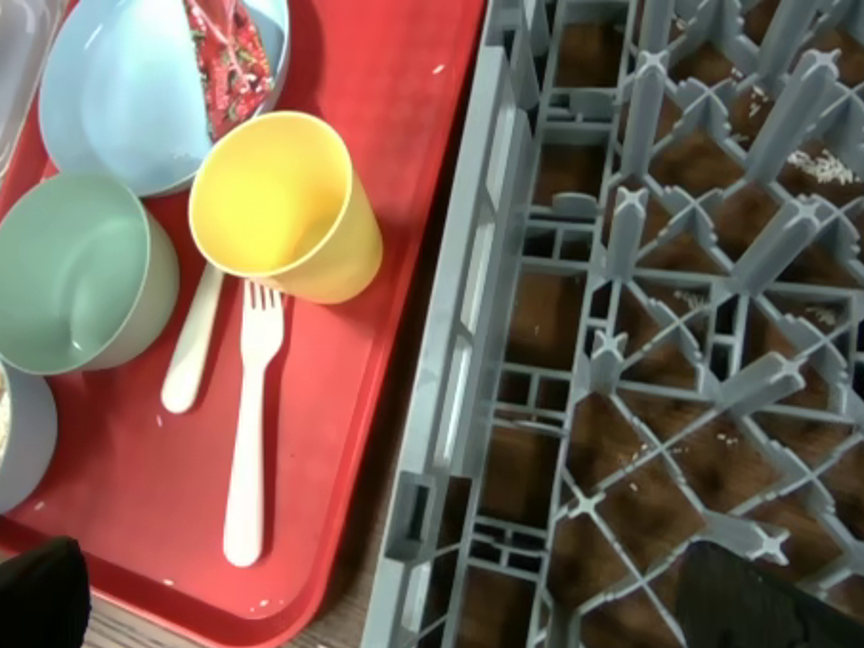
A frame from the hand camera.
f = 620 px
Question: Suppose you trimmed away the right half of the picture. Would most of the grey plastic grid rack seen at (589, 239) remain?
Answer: no

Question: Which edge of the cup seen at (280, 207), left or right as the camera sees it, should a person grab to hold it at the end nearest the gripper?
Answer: right

